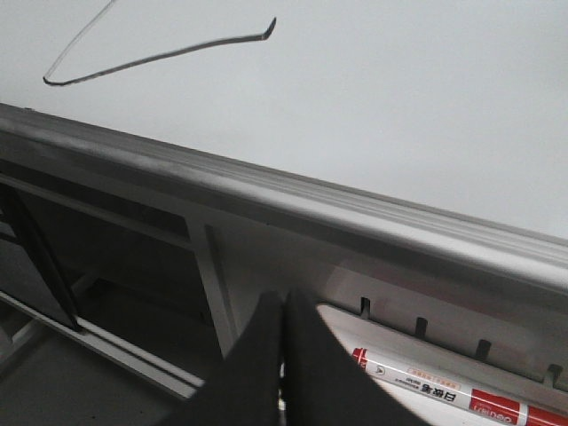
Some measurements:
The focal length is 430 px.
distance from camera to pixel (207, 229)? 0.332 m
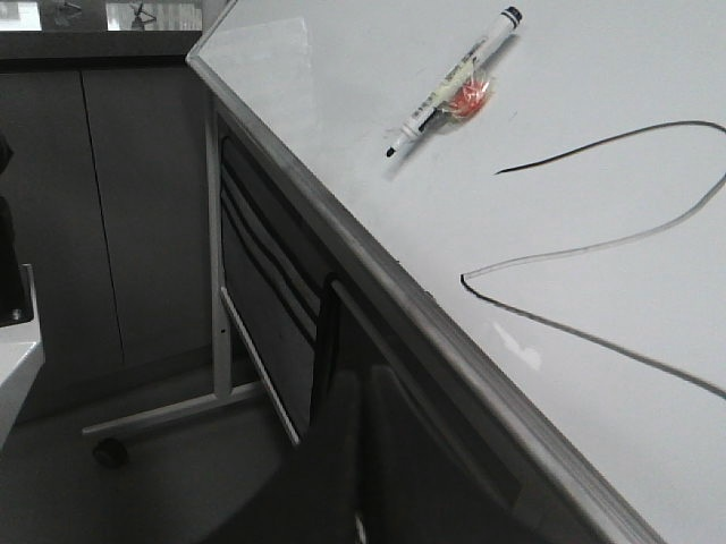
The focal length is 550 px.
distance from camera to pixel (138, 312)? 1.203 m
